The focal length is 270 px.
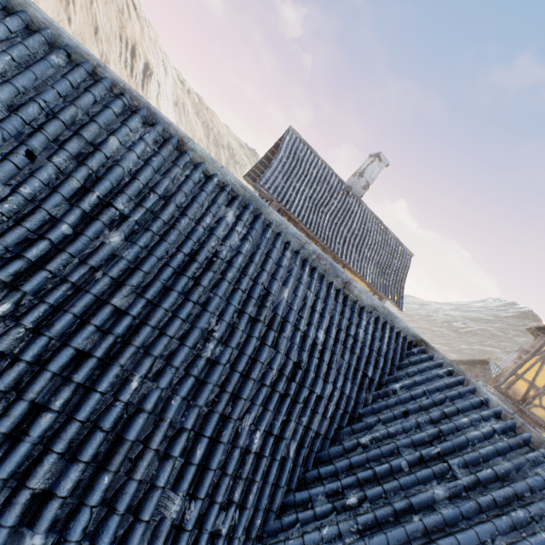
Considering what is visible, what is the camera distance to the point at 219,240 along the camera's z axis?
3.13 metres

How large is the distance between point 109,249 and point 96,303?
497 millimetres

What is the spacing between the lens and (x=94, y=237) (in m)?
2.49

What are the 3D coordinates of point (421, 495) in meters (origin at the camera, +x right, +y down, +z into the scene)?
(1.56, 2.34, 2.86)

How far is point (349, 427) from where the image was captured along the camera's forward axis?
145 inches

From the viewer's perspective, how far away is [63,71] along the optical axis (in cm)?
256

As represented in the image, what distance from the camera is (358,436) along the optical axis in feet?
11.8

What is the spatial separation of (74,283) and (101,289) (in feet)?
0.67

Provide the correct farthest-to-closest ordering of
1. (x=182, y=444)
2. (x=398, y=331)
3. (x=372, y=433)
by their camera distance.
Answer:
1. (x=398, y=331)
2. (x=372, y=433)
3. (x=182, y=444)

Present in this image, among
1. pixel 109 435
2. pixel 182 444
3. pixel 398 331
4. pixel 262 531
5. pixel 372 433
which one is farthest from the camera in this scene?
pixel 398 331

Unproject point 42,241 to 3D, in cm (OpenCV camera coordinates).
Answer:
(-189, -26, 224)

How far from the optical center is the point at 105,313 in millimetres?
2395

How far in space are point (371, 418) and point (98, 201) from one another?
4185 millimetres

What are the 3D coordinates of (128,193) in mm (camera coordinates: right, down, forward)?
(-1404, -766, 2650)

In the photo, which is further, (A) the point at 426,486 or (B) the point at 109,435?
(A) the point at 426,486

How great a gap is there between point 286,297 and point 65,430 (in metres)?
2.42

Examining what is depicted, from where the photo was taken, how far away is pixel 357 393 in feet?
12.9

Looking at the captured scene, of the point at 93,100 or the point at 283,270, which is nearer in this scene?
the point at 93,100

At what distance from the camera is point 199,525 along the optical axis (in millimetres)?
2453

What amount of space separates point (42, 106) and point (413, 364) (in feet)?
18.5

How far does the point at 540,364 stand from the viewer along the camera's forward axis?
1130 centimetres

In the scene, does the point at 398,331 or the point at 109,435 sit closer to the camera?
the point at 109,435

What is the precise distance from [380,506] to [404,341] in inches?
98.6
